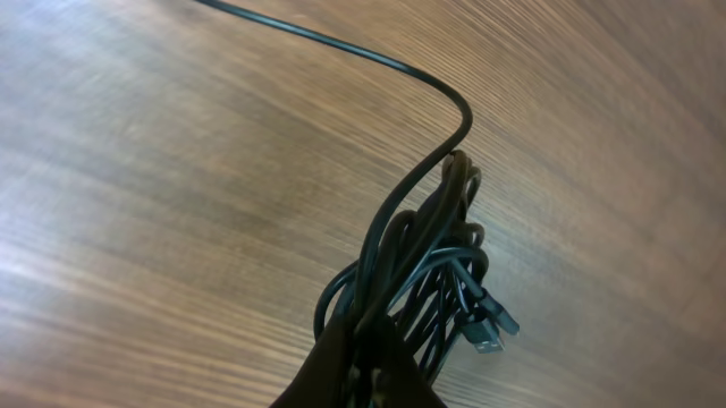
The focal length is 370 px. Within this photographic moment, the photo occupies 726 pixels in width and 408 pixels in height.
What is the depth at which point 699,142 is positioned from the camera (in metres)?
0.304

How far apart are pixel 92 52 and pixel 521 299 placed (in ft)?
1.068

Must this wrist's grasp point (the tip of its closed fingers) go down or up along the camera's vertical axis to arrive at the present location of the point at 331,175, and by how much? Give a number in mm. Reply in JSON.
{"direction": "up", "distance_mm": 52}

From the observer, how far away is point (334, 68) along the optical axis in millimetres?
215

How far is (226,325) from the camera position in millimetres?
237

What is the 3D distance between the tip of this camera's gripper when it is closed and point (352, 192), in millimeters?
148

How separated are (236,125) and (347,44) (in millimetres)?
79

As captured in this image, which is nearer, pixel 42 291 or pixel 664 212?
pixel 42 291

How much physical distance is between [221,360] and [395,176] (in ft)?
0.550

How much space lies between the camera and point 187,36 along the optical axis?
7.57 inches

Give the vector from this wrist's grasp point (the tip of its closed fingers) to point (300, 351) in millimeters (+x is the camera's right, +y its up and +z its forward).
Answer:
(-44, -69, 161)

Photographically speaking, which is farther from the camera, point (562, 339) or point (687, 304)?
point (687, 304)

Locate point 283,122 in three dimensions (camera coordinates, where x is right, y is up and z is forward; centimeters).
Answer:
(-4.7, 4.8, 21.5)

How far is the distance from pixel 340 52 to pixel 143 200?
141 mm

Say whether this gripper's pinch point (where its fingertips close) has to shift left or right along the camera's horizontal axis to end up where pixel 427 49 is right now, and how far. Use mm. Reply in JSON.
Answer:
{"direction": "right", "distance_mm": 40}

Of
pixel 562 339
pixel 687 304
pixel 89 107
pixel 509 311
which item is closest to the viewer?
pixel 89 107

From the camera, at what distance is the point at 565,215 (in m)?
0.287

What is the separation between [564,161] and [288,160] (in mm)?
202

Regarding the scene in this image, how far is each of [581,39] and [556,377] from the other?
0.284 metres

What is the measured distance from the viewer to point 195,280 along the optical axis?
225mm

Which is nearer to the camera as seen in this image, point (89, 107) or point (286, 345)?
point (89, 107)

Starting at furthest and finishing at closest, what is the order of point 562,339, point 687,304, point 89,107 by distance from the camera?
point 687,304, point 562,339, point 89,107

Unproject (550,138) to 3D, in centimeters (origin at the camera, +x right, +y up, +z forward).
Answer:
(13.6, 4.8, 26.6)

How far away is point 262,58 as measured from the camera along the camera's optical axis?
0.669 ft

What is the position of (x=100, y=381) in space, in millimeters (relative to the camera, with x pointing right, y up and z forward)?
(-163, -109, 225)

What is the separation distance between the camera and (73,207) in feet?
0.649

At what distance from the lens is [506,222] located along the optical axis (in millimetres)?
274
